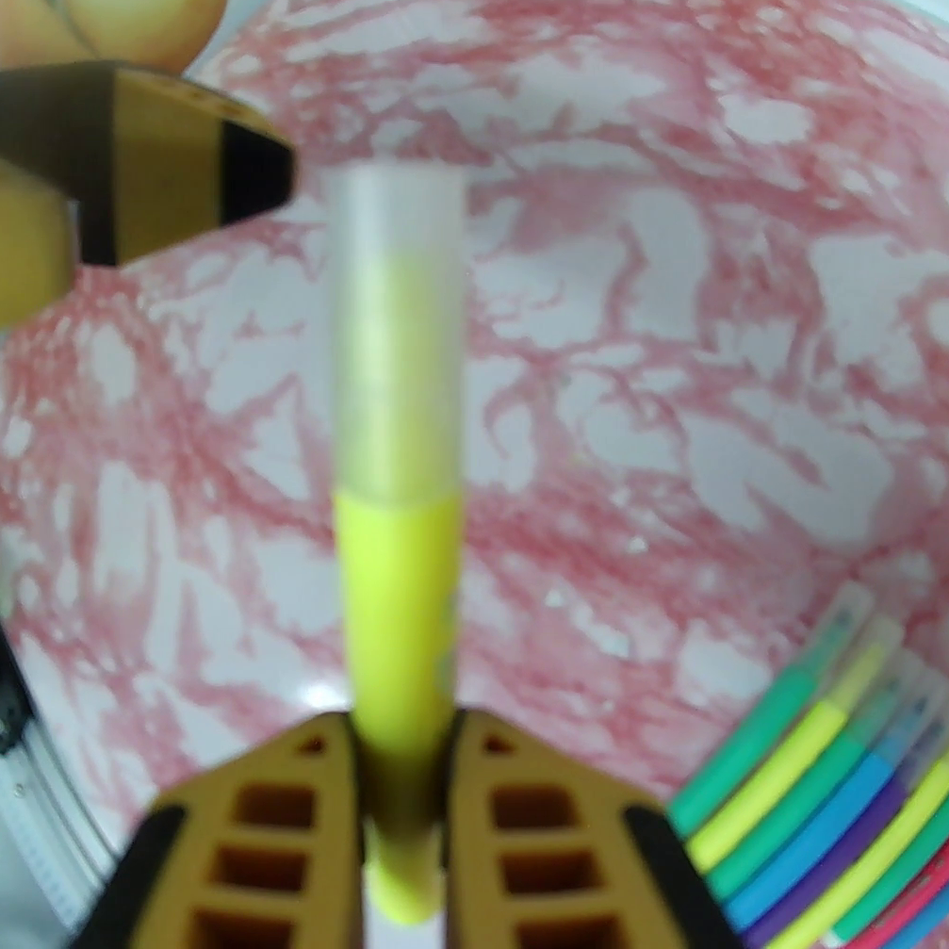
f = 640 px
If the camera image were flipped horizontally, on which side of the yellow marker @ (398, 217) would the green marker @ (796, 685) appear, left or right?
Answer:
Left
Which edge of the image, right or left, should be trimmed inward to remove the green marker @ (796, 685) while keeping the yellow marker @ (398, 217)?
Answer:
Right
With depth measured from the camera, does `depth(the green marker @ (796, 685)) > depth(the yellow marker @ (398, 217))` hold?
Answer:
Yes
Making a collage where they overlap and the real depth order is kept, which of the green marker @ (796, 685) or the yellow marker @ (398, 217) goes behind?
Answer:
The green marker
